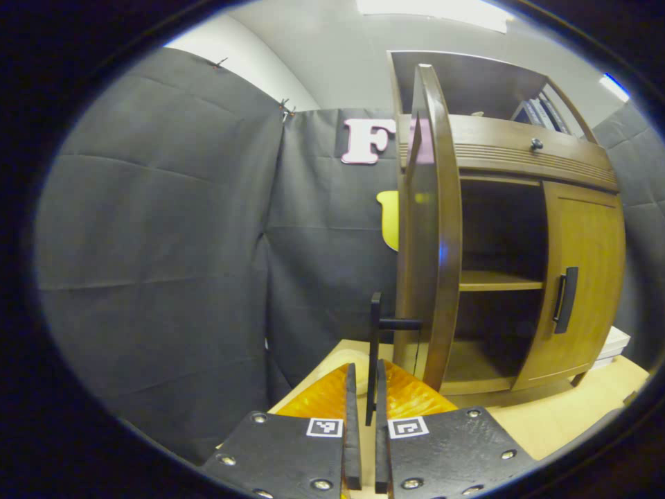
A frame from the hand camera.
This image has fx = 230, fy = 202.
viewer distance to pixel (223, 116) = 75.1 centimeters.
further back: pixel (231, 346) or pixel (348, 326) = Pixel (348, 326).
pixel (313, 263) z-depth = 106.1 centimeters.
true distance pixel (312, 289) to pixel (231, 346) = 50.3 centimeters.
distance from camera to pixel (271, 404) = 92.5 centimeters.
